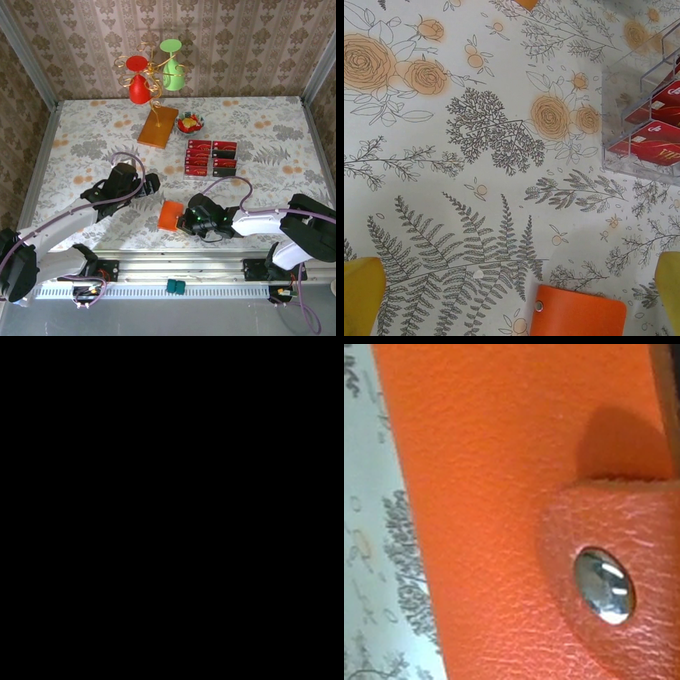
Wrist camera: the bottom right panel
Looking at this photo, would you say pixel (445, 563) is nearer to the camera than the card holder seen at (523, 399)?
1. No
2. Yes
1
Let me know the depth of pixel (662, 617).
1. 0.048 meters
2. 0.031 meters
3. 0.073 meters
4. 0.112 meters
3
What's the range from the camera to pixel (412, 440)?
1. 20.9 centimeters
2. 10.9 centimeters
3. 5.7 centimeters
2
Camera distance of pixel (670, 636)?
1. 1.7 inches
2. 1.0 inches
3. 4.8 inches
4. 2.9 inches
4
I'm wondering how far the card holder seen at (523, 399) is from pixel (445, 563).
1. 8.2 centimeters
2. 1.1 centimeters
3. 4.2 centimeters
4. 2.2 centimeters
3
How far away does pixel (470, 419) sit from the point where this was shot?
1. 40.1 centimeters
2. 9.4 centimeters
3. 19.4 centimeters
2
